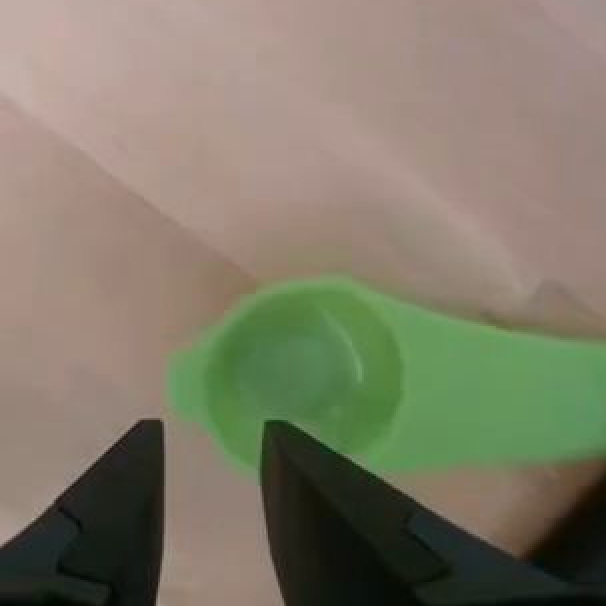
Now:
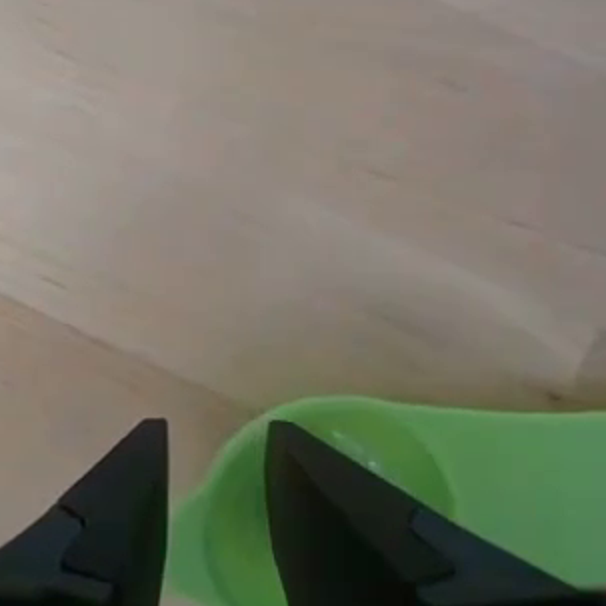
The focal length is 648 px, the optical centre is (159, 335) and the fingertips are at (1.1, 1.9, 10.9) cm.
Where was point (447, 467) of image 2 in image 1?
[405, 352]
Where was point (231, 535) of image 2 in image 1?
[225, 386]
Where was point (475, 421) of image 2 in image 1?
[433, 319]
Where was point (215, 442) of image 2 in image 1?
[223, 302]
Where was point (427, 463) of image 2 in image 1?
[388, 344]
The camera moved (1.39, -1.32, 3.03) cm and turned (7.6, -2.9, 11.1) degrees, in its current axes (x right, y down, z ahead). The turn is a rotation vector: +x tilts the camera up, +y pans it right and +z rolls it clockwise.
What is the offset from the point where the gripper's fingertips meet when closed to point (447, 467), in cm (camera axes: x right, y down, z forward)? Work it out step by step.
Match in image 1: (405, 352)
Lens distortion: small
Without the rotation = (405, 352) rotated by (-7.6, 2.9, -11.1) degrees = (452, 387)
Disparity in y = 387 - 467 = -80 px
Pixels from centre = 387 - 335 = 52 px
Depth = (focal length * move down - pixels from centre * move ahead) / disparity = (648 * (-1.32) - 52 * 3.03) / (-80) = (-855.36 - 157.56) / (-80) = -1012.92 / (-80) = 12.7 cm
Right of the camera = (x - centre x) * depth / focal length = (447 - 159) * 12.7 / 648 = 5.6 cm
Down from the camera = (y - centre y) * depth / focal length = (467 - 335) * 12.7 / 648 = 2.6 cm
Offset = (right, down, depth) - fingertips = (5.6, 2.6, 12.7) - (1.1, 1.9, 10.9) = (4.5, 0.7, 1.8) cm
Is that point where the fingertips would close? maybe
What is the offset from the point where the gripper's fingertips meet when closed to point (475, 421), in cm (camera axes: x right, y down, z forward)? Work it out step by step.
Match in image 1: (433, 319)
Lens distortion: small
Without the rotation = (433, 319) rotated by (-7.6, 2.9, -11.1) degrees = (472, 348)
Disparity in y = 348 - 421 = -73 px
Pixels from centre = 348 - 335 = 13 px
Depth = (focal length * move down - pixels from centre * move ahead) / disparity = (648 * (-1.32) - 13 * 3.03) / (-73) = (-855.36 - 39.39) / (-73) = -894.75 / (-73) = 12.3 cm
Right of the camera = (x - centre x) * depth / focal length = (475 - 159) * 12.3 / 648 = 6.0 cm
Down from the camera = (y - centre y) * depth / focal length = (421 - 335) * 12.3 / 648 = 1.6 cm
Offset = (right, down, depth) - fingertips = (6.0, 1.6, 12.3) - (1.1, 1.9, 10.9) = (4.9, -0.3, 1.4) cm
Is that point where the fingertips would close? maybe
